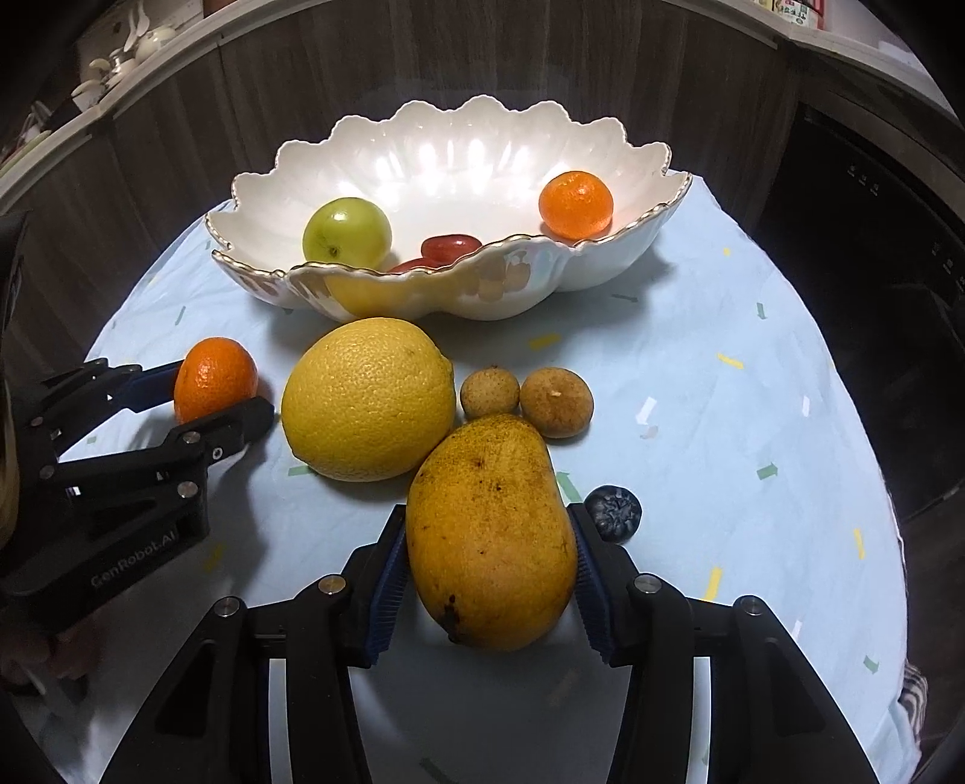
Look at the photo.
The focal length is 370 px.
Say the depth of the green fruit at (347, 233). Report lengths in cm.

approximately 16 centimeters

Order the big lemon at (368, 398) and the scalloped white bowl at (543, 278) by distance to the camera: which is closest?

the big lemon

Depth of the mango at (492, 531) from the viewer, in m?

approximately 0.09 meters

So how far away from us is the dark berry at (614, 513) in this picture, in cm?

approximately 11 centimeters

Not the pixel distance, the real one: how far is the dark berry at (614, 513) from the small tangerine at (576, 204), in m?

approximately 0.16 meters

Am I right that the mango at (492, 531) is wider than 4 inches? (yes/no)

no

